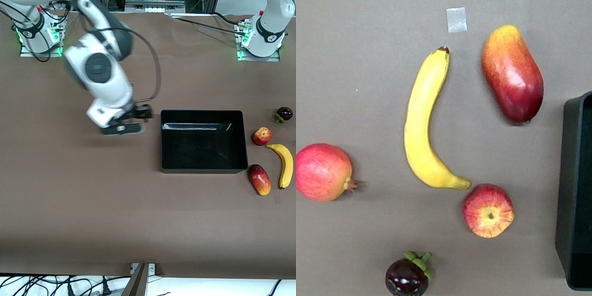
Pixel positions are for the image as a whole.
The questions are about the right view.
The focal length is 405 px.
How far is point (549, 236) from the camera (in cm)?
58.9
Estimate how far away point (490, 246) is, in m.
0.59
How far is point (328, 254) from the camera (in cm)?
60.8
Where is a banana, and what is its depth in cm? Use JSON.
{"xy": [424, 123], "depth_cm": 52.7}
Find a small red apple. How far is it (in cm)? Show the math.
Location: (488, 210)
Edges: (469, 192), (505, 229)
Span in the image = sqrt((505 - 469)^2 + (229 - 192)^2) = 52 px
True span ≈ 6.6 cm
Depth = focal length * true span / span in the image = 405 * 6.6 / 52 = 51.4 cm
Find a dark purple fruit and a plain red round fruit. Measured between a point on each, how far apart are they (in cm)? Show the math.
Dark purple fruit: pixel (407, 276), depth ≈ 55.6 cm
Plain red round fruit: pixel (321, 171), depth ≈ 51.2 cm
Difference across the image ≈ 17.8 cm
Depth difference = 55.6 - 51.2 = 4.4 cm
Distance = sqrt(difference across the image^2 + depth difference^2) = sqrt(17.8^2 + 4.4^2) = 18.3 cm
